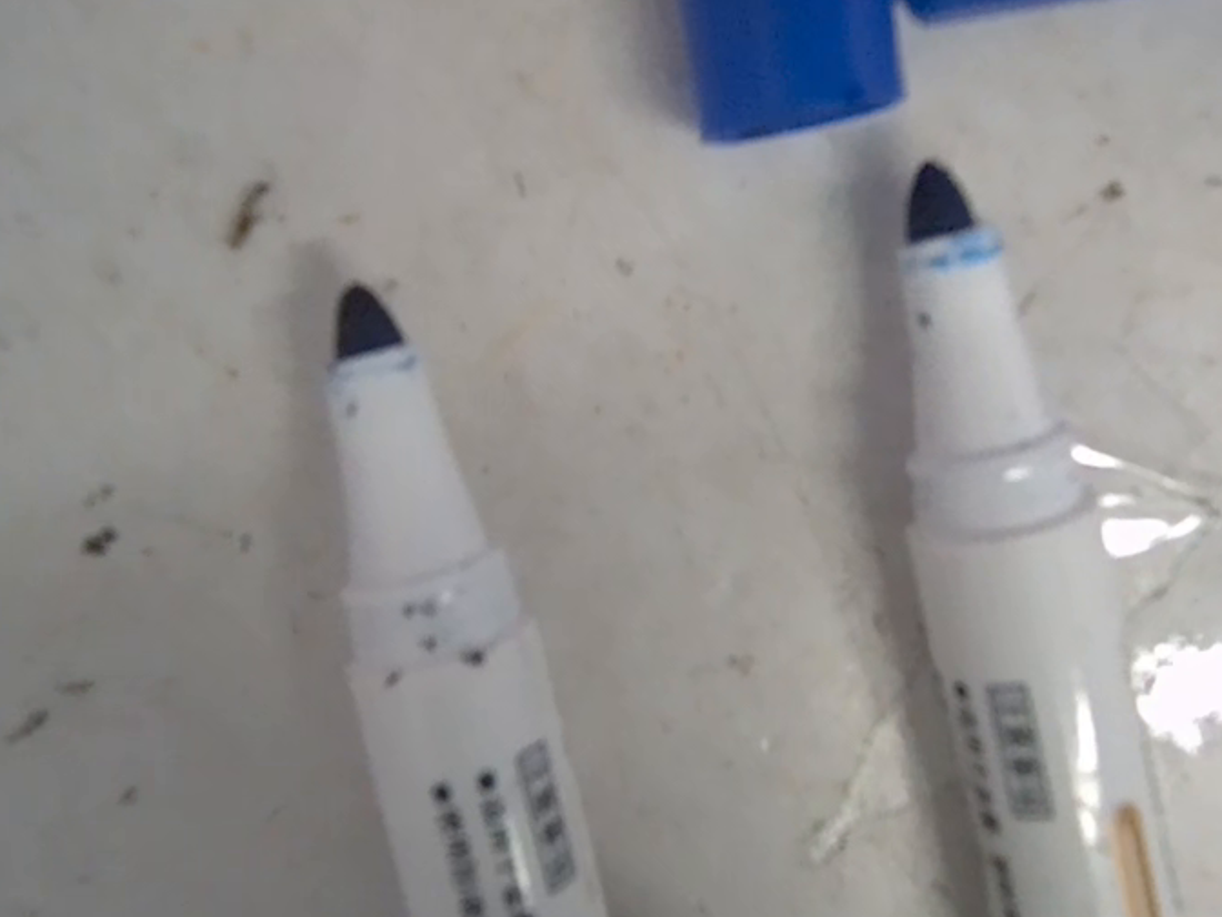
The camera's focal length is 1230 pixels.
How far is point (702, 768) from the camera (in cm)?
9.6
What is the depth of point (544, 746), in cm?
8.9
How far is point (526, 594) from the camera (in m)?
0.09
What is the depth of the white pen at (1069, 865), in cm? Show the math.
Real size ≈ 1.3 cm
Opposite edges: (987, 883), (1168, 844)
Size in pixels = √((1168 - 987)² + (883 - 844)²) = 185 px
Depth = focal length × real size / size in pixels = 1230 × 1.3 / 185 = 8.6 cm
